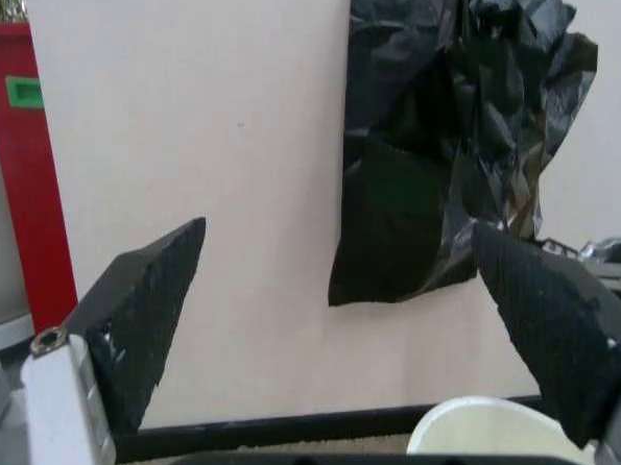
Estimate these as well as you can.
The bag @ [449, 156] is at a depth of 0.475 meters.
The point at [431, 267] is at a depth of 0.518 meters.
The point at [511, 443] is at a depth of 0.439 meters.
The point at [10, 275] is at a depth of 0.766 meters.
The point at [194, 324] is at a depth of 0.604 meters.
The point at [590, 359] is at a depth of 0.076 meters.
